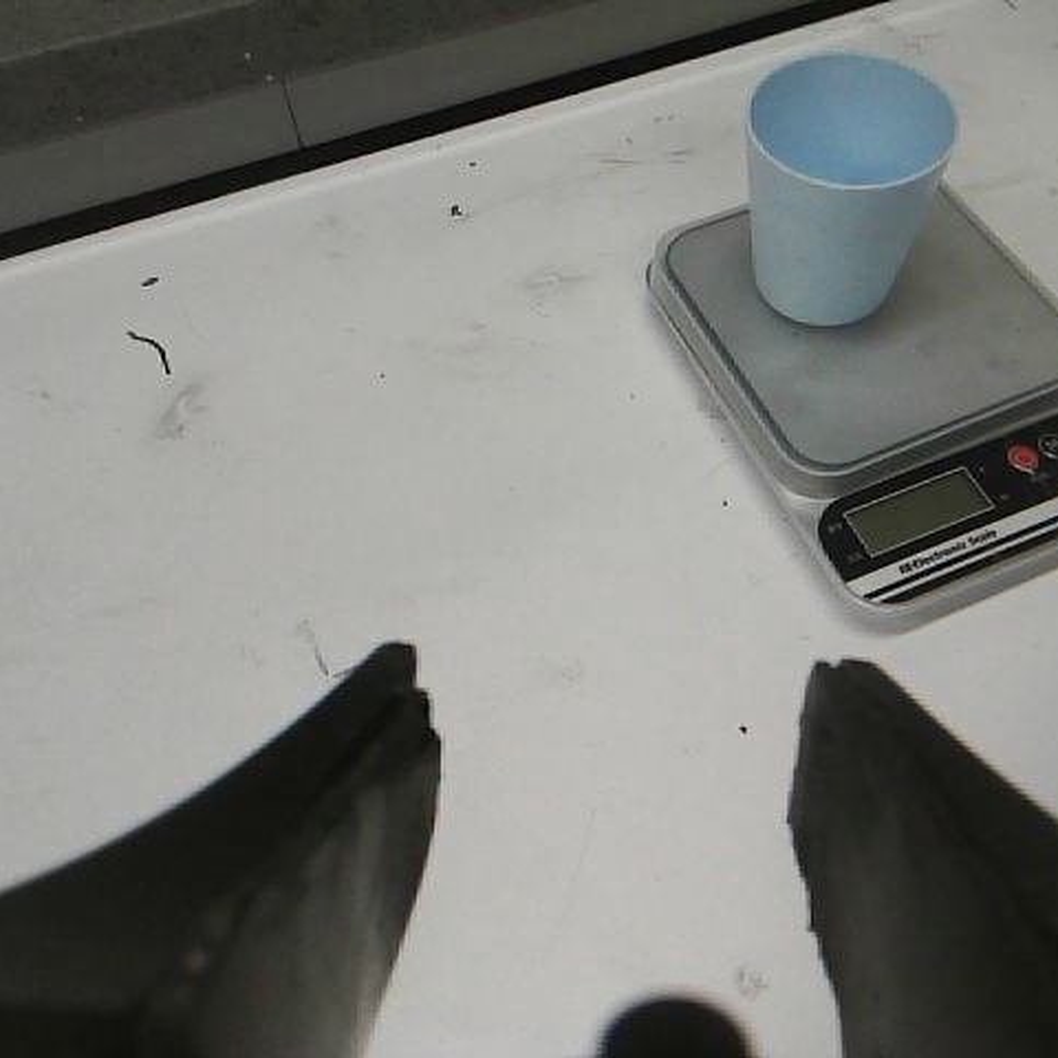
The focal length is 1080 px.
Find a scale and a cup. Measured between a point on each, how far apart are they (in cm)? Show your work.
Scale: pixel (948, 452), depth ≈ 42.6 cm
Cup: pixel (849, 133), depth ≈ 42.4 cm
Difference across the image ≈ 13.1 cm
Depth difference = 42.6 - 42.4 = 0.2 cm
Total distance = sqrt(difference across the image^2 + depth difference^2) = sqrt(13.1^2 + 0.2^2) = 13.1 cm
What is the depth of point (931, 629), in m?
0.41
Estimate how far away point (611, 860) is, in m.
0.36
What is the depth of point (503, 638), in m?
0.41
